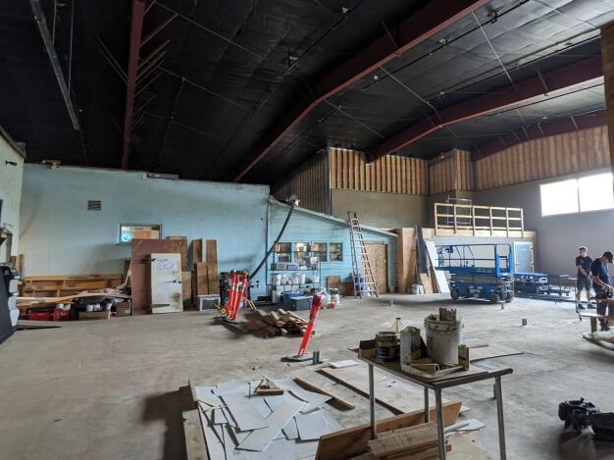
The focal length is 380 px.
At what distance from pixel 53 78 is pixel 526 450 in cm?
1060

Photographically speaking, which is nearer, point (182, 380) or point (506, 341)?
point (182, 380)

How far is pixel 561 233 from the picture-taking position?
14452mm

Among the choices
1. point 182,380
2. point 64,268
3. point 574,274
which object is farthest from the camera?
point 574,274

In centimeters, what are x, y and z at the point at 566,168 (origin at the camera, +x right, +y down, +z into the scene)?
(1039, -247, 1410)

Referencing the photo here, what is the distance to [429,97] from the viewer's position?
11045mm

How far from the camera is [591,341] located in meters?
5.62

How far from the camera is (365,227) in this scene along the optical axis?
1411 cm

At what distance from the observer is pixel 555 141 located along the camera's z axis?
14.4m

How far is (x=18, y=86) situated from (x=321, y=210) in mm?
10105

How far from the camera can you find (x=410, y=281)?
14.2m

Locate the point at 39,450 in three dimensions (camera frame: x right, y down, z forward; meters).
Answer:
(-1.94, 1.62, 3.20)

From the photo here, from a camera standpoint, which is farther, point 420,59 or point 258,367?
point 420,59

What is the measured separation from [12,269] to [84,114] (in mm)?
5165

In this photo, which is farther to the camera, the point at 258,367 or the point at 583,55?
the point at 583,55

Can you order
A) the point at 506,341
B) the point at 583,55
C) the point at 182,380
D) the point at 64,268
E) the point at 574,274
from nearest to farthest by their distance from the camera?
the point at 182,380 → the point at 506,341 → the point at 583,55 → the point at 64,268 → the point at 574,274

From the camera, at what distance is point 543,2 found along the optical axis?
6.47 m

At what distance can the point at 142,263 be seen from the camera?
1086 centimetres

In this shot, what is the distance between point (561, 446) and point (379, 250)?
1183 centimetres

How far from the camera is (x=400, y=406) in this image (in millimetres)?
3543

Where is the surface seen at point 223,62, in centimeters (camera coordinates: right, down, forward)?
(-178, -368, 853)

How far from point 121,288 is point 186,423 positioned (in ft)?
28.2

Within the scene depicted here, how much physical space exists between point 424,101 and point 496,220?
656 centimetres
